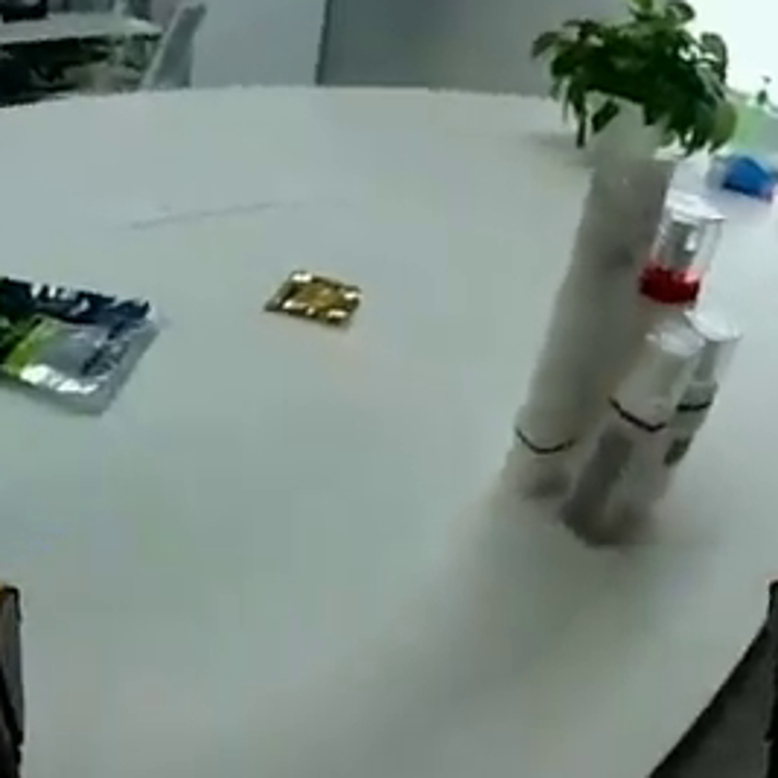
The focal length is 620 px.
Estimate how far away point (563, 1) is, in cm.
261.3
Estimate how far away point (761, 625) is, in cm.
25.8
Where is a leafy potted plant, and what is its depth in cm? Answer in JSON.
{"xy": [636, 65], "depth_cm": 93.6}
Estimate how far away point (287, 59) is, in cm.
303.4
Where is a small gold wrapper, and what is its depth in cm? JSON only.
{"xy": [307, 295], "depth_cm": 47.9}
